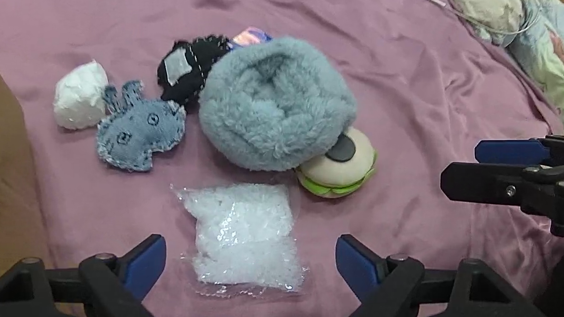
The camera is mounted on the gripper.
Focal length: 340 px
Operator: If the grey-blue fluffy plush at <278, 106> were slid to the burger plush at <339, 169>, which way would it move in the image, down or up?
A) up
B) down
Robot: B) down
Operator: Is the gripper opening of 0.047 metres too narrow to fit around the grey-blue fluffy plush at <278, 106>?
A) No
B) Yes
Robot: B) Yes
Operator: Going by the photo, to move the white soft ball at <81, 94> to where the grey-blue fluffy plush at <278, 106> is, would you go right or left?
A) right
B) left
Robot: A) right
